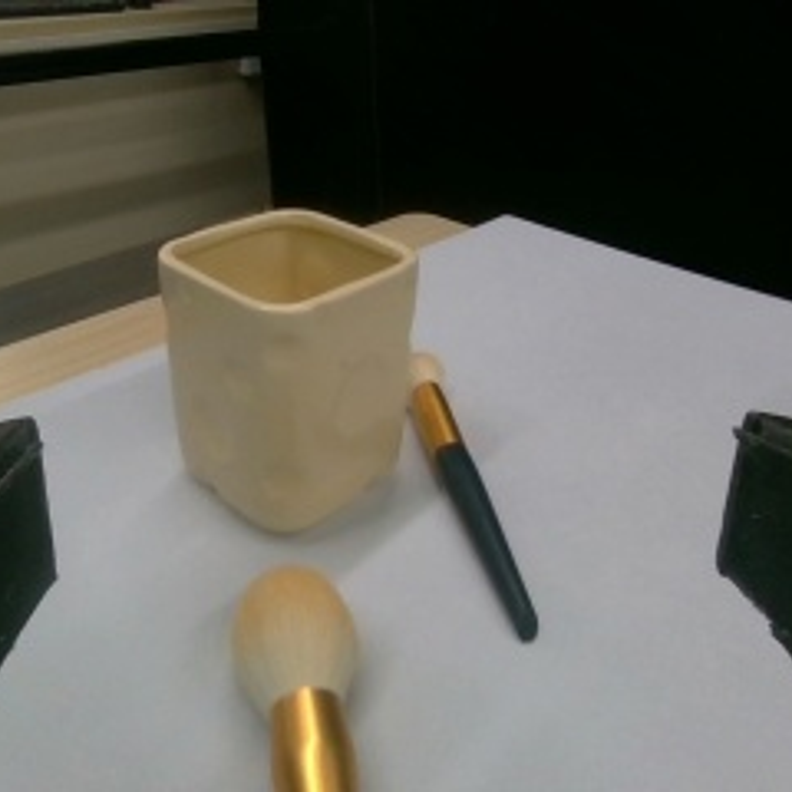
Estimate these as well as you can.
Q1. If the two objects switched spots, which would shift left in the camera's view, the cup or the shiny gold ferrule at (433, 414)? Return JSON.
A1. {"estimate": "the shiny gold ferrule"}

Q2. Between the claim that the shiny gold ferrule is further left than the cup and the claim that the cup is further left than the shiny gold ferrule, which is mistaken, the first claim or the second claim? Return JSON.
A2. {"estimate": "the first claim"}

